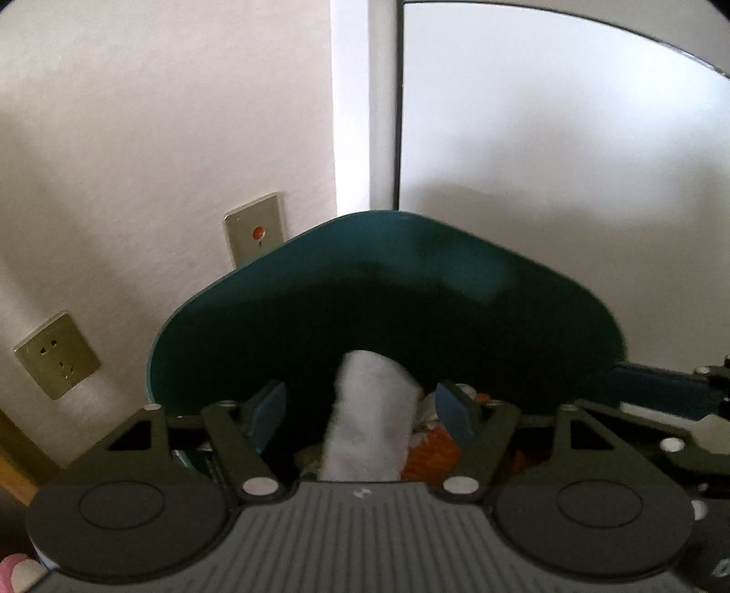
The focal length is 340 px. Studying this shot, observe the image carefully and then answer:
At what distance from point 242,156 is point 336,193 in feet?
0.563

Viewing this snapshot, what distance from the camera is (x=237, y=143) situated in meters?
0.321

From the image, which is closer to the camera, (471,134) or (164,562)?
(164,562)

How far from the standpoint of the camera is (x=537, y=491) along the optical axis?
5.3 cm

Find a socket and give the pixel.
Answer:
[57,354]

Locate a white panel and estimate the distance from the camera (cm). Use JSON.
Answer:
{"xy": [570, 151], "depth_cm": 30.4}

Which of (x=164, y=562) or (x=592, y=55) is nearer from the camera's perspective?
(x=164, y=562)

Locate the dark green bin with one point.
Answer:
[411, 292]

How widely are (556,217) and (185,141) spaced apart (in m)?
0.422

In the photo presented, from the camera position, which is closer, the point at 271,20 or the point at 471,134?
the point at 271,20

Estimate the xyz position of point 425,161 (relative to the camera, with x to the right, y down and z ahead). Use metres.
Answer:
(0.079, -0.190, 0.430)

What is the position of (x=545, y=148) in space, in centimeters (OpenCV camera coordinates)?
(20.3, -17.6, 32.5)

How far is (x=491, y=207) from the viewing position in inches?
16.37

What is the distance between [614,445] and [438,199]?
436 mm

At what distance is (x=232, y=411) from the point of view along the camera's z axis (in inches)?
3.75

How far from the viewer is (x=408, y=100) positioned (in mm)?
386

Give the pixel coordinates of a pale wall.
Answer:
(160, 137)

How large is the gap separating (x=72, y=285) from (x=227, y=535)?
1.053 feet

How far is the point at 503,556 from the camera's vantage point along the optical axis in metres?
0.039

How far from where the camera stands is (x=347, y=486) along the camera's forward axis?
0.194ft

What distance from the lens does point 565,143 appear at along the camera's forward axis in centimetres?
30.4

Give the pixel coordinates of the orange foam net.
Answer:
(434, 449)

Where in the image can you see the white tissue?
(370,424)
